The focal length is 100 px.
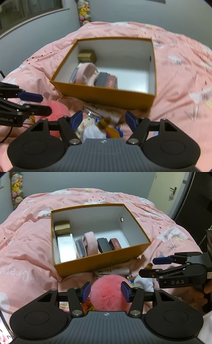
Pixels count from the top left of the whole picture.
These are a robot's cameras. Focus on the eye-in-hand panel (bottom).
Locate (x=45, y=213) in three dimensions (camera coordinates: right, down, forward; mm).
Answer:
(-345, -266, 438)

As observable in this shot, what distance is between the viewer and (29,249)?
0.701 ft

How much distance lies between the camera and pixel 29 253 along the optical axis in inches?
8.13

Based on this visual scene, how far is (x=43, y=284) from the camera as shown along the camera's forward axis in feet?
0.679

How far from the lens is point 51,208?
0.465 m

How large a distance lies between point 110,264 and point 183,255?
22.8 cm

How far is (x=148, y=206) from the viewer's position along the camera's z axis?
0.859 meters

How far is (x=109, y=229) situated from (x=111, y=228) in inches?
0.49

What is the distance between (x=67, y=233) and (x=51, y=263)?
0.450 ft

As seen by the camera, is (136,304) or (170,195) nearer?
(136,304)

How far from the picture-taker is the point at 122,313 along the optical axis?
0.199 feet

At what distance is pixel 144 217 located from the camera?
70.7 centimetres

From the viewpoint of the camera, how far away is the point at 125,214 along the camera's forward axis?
0.385 m

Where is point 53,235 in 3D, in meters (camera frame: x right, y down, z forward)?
(-0.158, -0.074, 0.256)

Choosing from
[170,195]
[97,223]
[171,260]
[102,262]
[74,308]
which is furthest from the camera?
[170,195]

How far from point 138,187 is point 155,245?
95.82 inches

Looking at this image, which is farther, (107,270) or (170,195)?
(170,195)
